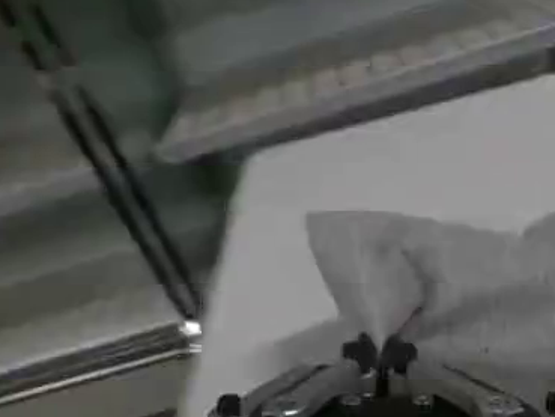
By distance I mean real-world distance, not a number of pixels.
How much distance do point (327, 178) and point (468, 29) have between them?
0.647m

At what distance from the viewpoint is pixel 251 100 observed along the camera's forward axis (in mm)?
1016

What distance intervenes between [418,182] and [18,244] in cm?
131.0

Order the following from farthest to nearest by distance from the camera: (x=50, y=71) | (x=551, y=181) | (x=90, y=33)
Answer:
1. (x=90, y=33)
2. (x=50, y=71)
3. (x=551, y=181)

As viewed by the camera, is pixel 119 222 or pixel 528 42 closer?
pixel 528 42

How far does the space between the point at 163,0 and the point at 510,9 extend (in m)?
0.757

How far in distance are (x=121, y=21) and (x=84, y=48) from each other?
0.385ft

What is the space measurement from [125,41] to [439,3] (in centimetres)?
72.0

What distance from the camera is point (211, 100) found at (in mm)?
1098

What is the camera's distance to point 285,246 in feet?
1.398

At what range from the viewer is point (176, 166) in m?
1.083

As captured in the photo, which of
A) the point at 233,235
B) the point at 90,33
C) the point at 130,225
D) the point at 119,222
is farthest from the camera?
the point at 119,222

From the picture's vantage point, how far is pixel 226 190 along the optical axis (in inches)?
50.39

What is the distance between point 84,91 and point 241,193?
40.2cm

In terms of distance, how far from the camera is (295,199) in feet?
1.601

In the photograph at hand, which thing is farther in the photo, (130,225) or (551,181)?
(130,225)

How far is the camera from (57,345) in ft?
4.007

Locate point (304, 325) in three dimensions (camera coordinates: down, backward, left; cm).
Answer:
(8.0, -33.6, -1.9)

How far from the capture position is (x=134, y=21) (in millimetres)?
1154

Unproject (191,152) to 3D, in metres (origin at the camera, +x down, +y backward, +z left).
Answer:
(-0.102, -0.958, 0.154)

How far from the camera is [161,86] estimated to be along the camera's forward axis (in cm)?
118.0

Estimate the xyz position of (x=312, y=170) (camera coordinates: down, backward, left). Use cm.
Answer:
(-3.9, -52.6, -3.8)
